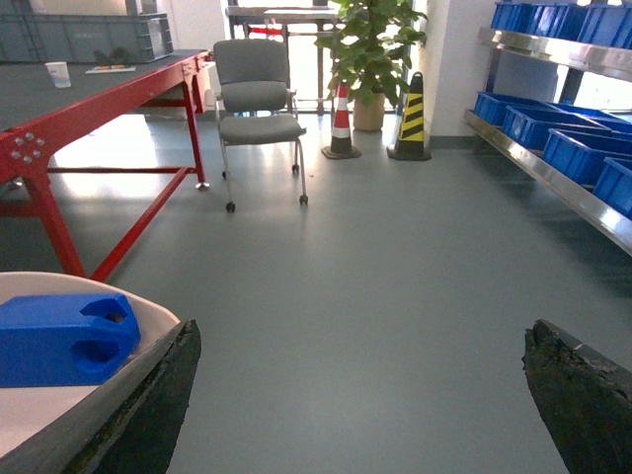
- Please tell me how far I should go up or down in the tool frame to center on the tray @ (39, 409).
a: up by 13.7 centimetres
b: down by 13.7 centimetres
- b
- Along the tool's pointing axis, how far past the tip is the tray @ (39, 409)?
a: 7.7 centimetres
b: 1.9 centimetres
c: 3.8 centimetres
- a
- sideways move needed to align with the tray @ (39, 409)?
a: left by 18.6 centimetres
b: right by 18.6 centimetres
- a
